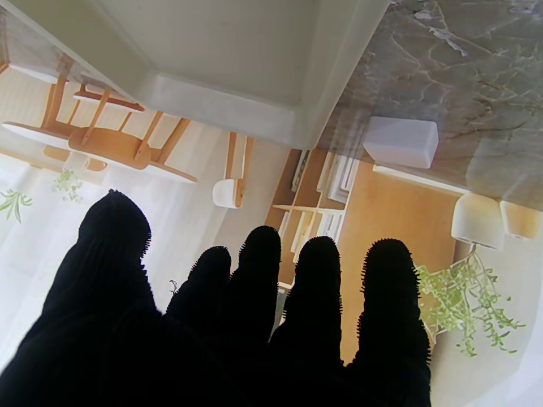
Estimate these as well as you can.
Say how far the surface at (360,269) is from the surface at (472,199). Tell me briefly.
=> ~20.4 centimeters
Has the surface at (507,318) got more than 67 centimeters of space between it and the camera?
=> No
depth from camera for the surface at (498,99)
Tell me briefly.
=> Depth: 23.3 centimeters.
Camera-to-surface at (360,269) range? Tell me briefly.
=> 47.3 centimeters, roughly.
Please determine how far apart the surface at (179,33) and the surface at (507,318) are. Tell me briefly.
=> Roughly 54.1 centimeters.
